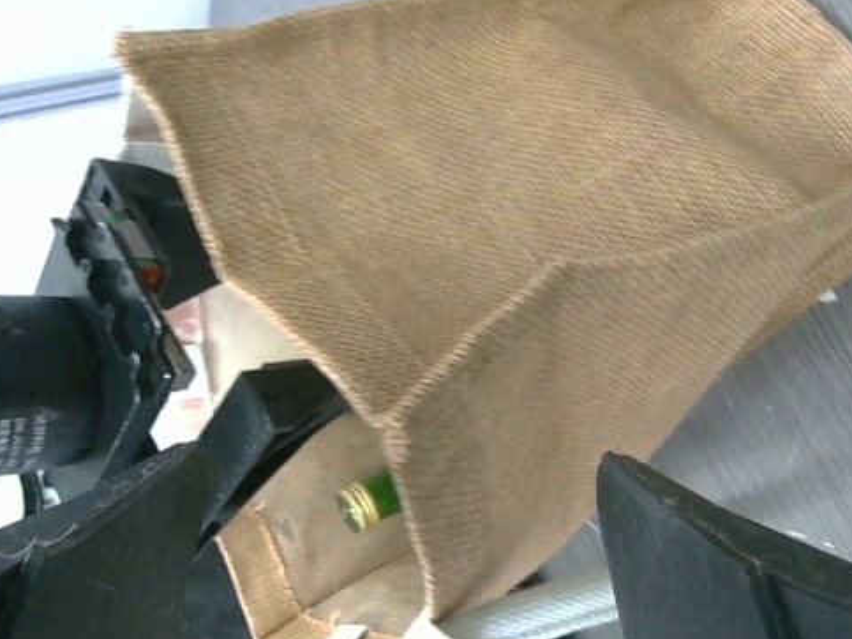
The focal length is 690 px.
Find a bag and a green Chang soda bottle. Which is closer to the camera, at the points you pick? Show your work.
Bag: pixel (523, 200), depth ~ 22.3 cm
Green Chang soda bottle: pixel (366, 502), depth ~ 40.0 cm
Depths: 22.3 < 40.0
Closer to the camera: bag
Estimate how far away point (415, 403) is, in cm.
16.7
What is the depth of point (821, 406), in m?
0.332
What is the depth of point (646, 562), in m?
0.119
